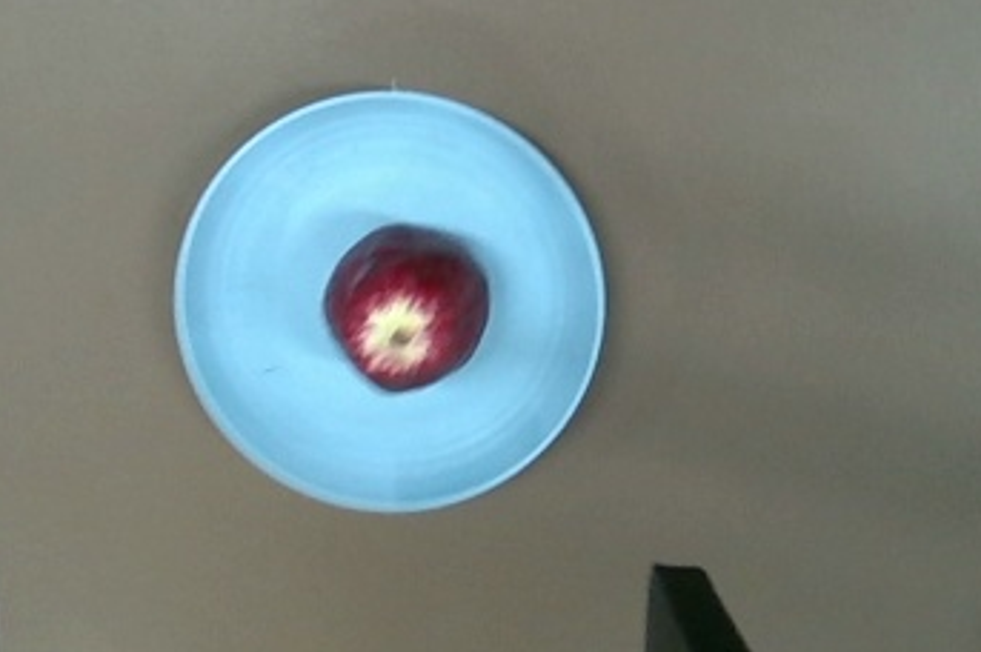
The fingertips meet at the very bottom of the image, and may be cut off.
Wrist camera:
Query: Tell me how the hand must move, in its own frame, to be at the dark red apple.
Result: 0.018m to the right, then 0.004m up, then 0.291m forward.
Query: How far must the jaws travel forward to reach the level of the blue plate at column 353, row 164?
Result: 0.367m.
